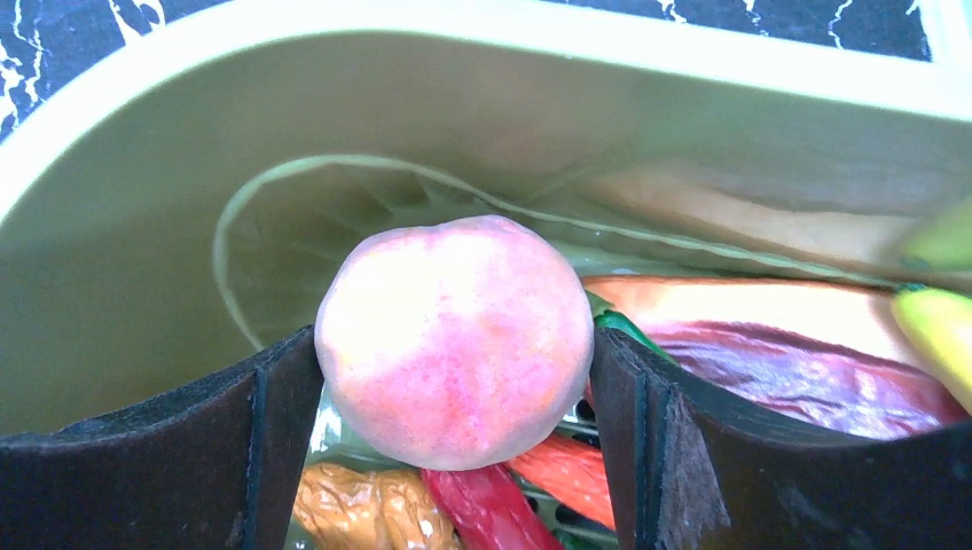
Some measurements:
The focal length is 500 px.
Please work out how wide the pink peach is. Answer: Around 0.071 metres, I'd say.
What's the depth of the bin in this frame? Answer: That's 0.096 metres.
What's the z-distance of the pink peach from the camera? Answer: Maybe 0.118 metres.
Measure the straight-line distance from the bin at (138, 229) to the pink peach at (455, 337). Answer: Around 0.069 metres, point to point.
